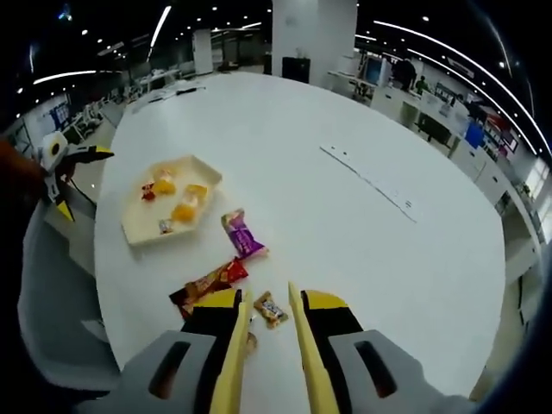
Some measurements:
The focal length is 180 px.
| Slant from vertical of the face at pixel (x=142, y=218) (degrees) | 89° |
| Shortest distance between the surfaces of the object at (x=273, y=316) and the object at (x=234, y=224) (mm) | 53 mm |
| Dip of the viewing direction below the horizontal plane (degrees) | 50° |
